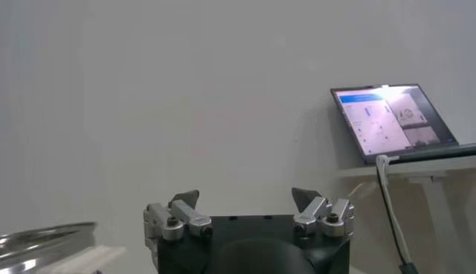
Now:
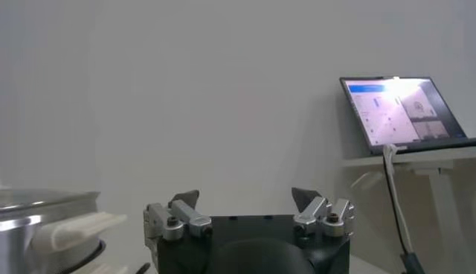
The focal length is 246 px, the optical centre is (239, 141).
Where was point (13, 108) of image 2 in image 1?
[5, 136]
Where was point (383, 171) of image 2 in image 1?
[377, 181]
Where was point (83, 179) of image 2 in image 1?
[79, 204]
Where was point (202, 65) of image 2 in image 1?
[194, 84]
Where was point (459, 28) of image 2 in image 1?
[442, 35]
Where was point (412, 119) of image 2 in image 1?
[403, 126]
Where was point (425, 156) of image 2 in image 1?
[416, 167]
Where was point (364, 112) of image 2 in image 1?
[355, 122]
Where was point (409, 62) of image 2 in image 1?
[397, 69]
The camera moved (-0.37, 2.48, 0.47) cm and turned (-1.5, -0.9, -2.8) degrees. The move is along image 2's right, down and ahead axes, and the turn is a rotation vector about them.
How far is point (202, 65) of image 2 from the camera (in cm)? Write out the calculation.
Same point in image 1: (194, 84)
Lens distortion: small
Corrected for the turn = (194, 84) rotated by (1.5, 0.9, 2.8) degrees = (201, 75)
Shift in y = 75 - 65 = 10 px
Pixels from centre = 75 - 141 = -66 px
Depth = (focal length · move down - pixels from centre · move ahead) / shift = (246 · 2.48 - (-66) · 0.47) / 10 = (610.08 - (-31.02)) / 10 = 641.1 / 10 = 64.1 cm
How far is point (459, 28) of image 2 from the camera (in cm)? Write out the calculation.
Same point in image 1: (442, 35)
Lens distortion: small
Corrected for the turn = (442, 35) rotated by (1.5, 0.9, 2.8) degrees = (456, 36)
Shift in y = 36 - 28 = 8 px, too small to triangulate
Estimated depth ≈ 86.9 cm
